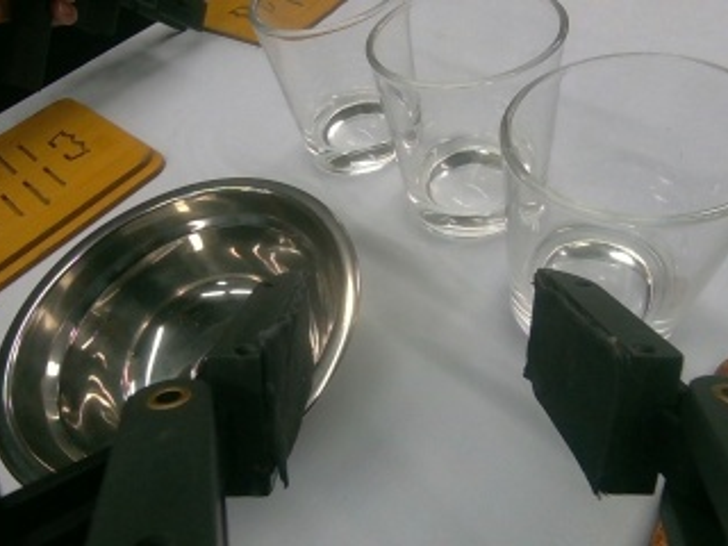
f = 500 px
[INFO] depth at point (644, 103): 15.9 cm
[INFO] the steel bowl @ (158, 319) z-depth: 22.5 cm
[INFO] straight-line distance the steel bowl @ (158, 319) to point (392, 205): 12.4 cm
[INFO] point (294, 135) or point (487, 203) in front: point (487, 203)
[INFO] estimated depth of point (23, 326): 19.0 cm
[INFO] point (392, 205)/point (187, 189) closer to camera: point (187, 189)
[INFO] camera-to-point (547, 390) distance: 9.6 cm
